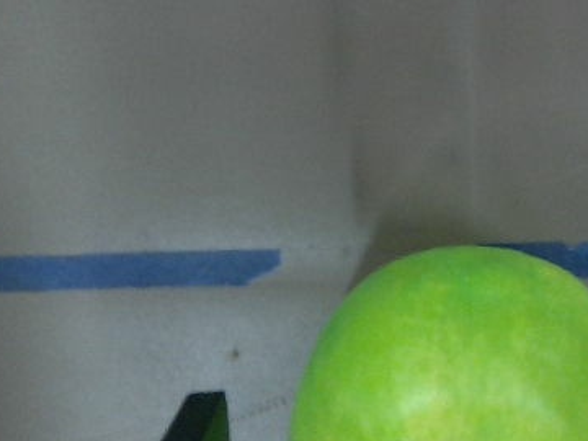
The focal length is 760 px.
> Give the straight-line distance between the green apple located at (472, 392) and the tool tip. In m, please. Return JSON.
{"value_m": 0.026}
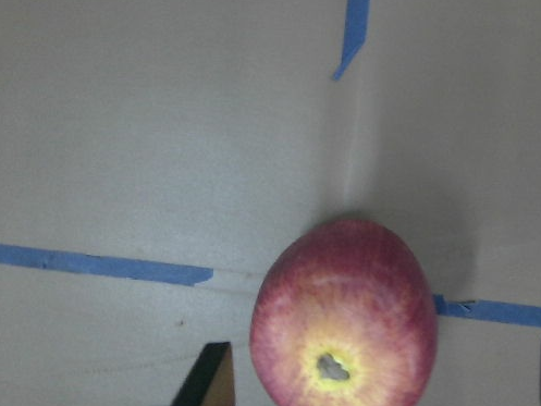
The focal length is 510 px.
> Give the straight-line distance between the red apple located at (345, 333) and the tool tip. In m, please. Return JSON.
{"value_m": 0.020}
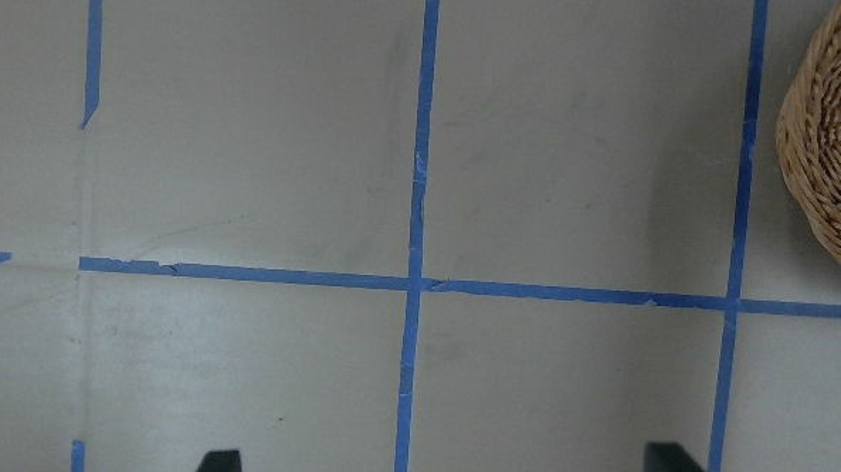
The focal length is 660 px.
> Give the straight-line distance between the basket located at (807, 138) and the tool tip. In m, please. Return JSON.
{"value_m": 0.365}
